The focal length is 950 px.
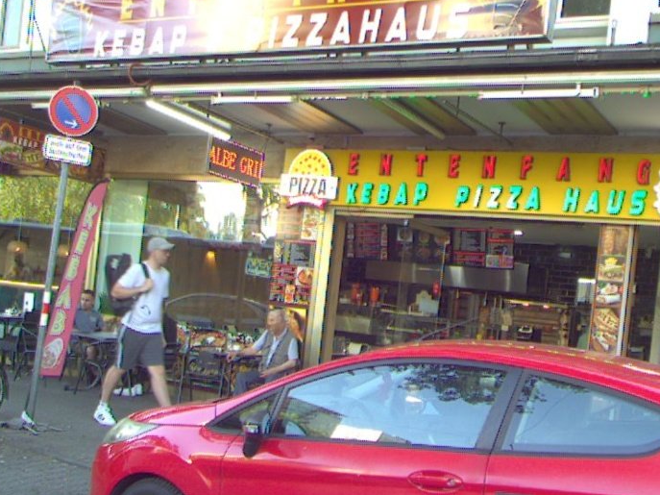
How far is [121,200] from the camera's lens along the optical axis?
1351 centimetres

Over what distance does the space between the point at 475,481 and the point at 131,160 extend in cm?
993

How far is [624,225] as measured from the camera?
956cm

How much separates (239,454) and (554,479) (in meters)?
1.54

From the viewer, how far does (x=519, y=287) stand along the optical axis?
15.3m

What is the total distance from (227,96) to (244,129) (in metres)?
1.34

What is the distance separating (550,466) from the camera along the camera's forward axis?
392 cm

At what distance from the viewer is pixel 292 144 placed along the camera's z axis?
38.6 ft

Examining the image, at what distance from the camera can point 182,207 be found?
13990mm

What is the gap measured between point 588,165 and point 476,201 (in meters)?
1.23

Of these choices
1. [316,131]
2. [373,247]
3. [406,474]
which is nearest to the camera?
[406,474]

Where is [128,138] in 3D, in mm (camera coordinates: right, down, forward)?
(-2752, -1415, 13202)

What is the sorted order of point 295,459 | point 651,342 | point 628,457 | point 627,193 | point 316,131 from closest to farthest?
point 628,457
point 295,459
point 627,193
point 316,131
point 651,342

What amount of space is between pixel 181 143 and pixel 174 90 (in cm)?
277

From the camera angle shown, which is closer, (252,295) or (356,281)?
(252,295)

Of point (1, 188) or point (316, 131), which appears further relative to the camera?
point (1, 188)

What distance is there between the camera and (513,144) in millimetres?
10246

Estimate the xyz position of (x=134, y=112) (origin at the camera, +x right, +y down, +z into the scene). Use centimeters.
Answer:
(-237, -156, 1173)

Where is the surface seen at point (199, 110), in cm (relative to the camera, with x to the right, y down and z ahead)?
(-148, -148, 1097)

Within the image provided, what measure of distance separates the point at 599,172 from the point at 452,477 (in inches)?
248

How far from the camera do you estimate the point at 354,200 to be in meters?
11.1

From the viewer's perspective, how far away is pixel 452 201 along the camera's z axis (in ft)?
34.5

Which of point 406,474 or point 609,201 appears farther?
point 609,201
